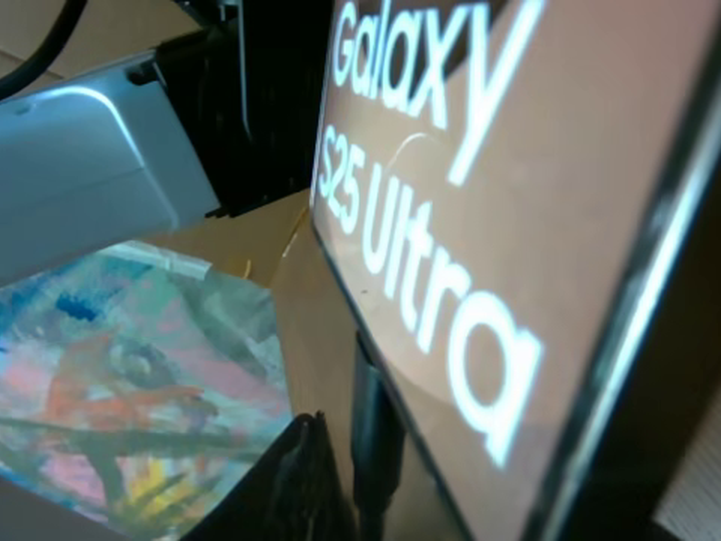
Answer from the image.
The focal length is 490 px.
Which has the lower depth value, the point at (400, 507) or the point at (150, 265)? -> The point at (400, 507).
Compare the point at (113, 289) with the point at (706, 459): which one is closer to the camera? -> The point at (706, 459).
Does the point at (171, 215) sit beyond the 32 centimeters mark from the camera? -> No.
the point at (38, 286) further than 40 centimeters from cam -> Yes.
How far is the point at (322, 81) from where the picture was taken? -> 16.8 centimeters.
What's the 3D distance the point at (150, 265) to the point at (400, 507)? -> 59.2 centimeters.
